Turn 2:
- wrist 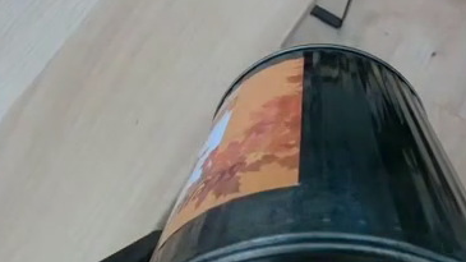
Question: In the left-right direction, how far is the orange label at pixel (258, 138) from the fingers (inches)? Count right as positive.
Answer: -0.5

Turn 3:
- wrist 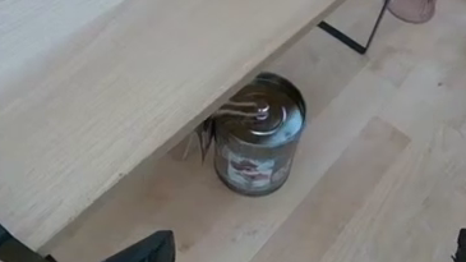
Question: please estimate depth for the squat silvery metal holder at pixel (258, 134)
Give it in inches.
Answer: 12.8

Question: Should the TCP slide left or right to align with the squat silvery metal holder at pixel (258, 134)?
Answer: left

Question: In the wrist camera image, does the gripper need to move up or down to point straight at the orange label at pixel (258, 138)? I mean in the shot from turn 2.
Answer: up

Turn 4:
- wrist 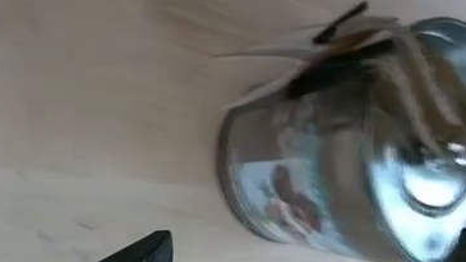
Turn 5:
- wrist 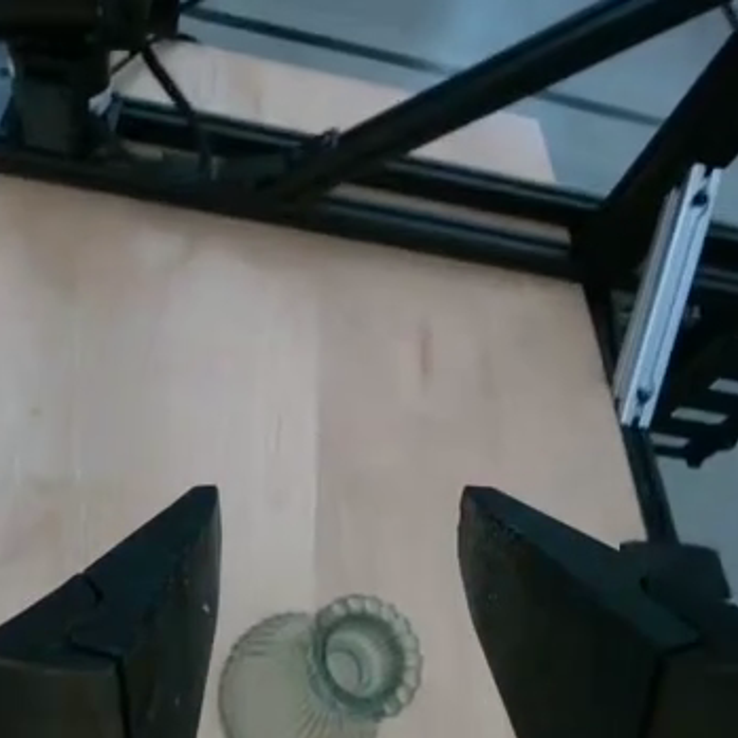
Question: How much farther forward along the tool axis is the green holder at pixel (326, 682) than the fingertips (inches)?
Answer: 2.9

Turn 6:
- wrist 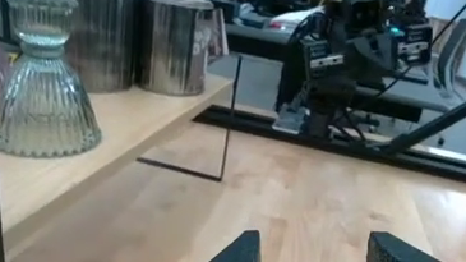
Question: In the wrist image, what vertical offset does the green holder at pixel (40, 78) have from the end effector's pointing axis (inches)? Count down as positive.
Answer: -0.9

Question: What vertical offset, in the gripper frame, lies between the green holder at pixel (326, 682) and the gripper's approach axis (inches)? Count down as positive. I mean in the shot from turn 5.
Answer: 4.1

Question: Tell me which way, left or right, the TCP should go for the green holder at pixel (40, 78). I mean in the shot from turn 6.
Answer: left

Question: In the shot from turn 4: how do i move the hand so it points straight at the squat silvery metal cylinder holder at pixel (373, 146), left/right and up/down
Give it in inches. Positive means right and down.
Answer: [0.6, -1.0]

